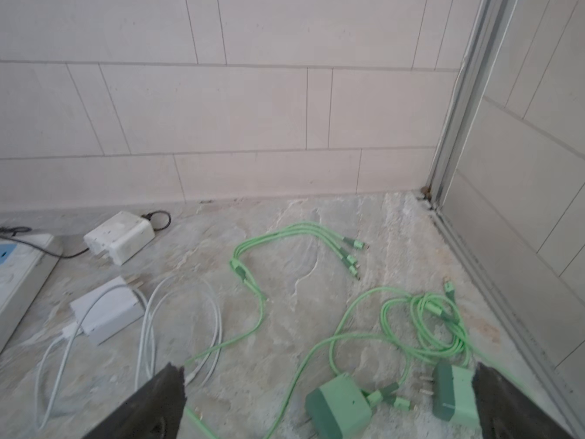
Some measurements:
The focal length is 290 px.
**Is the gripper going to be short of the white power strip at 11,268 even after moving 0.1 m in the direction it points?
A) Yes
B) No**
A

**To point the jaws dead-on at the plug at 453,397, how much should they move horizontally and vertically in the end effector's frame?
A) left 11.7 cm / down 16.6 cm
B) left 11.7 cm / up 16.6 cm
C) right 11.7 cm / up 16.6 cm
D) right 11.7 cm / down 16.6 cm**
D

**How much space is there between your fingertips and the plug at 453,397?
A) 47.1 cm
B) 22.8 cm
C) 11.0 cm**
B

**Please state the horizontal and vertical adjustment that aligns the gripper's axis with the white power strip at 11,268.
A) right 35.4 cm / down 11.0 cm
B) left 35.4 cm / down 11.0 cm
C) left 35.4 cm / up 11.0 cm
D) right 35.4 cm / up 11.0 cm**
B

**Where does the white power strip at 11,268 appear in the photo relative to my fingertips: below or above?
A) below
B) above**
B

